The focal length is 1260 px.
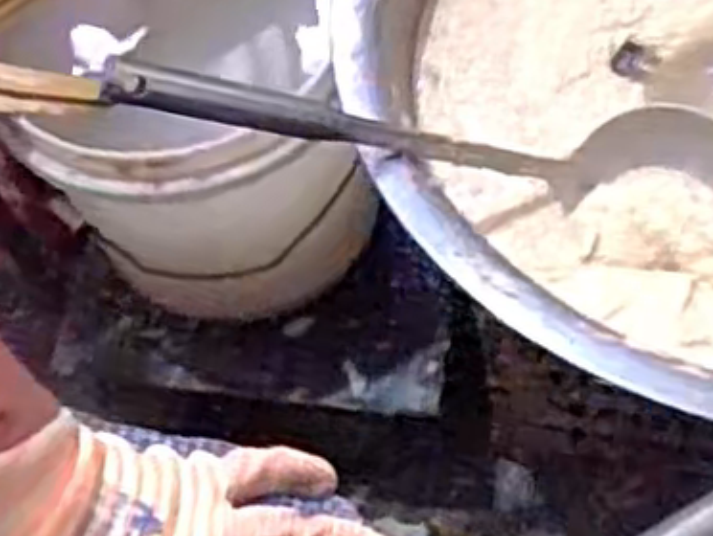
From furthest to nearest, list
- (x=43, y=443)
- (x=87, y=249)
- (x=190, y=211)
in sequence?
(x=87, y=249) → (x=190, y=211) → (x=43, y=443)

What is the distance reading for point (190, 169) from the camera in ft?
2.390

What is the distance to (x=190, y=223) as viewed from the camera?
0.784m

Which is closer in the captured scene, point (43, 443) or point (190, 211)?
point (43, 443)

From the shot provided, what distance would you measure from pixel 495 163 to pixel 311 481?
275 millimetres

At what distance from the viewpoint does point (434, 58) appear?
0.791 meters

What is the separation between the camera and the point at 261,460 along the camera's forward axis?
513mm

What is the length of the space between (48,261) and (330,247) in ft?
0.746

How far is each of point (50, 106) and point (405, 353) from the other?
30.8 centimetres

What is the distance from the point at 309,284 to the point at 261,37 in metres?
0.174

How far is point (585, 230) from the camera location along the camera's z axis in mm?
741

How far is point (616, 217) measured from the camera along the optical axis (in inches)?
29.06

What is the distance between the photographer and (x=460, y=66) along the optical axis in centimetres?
78.7

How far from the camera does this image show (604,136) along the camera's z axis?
2.409 ft

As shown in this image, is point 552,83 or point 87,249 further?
point 87,249

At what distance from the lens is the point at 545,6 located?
0.813m

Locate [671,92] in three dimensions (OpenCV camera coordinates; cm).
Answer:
(18.6, -10.4, 74.8)

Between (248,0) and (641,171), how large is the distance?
290 mm

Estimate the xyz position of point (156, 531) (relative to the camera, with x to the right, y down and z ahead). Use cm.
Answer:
(-7.2, 9.4, 46.2)

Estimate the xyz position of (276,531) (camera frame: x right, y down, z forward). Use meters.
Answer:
(-0.030, 0.097, 0.476)

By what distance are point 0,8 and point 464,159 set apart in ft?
0.996

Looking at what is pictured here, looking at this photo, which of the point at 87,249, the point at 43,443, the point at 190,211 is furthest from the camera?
the point at 87,249
